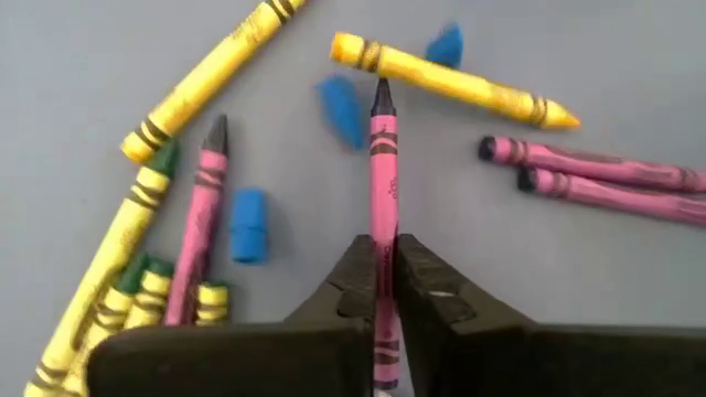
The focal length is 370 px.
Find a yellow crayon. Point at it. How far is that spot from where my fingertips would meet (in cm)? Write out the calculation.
Where the fingertips would meet: at (387, 259), depth ≈ 10.9 cm
Yellow crayon: at (364, 54), depth ≈ 11.4 cm
Forward = object depth − fingertip depth = 11.4 − 10.9 = 0.5 cm
Right of the fingertips ≈ -0.7 cm
Down from the fingertips ≈ -6.4 cm
Total distance = √(forward² + right² + down²) = √(0.5² + (-0.7)² + (-6.4)²) = 6.5 cm
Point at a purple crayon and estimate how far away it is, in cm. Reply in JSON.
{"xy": [505, 150], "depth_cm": 12.0}
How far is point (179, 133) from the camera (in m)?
0.122
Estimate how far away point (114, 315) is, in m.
0.110
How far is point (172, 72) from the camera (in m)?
0.126
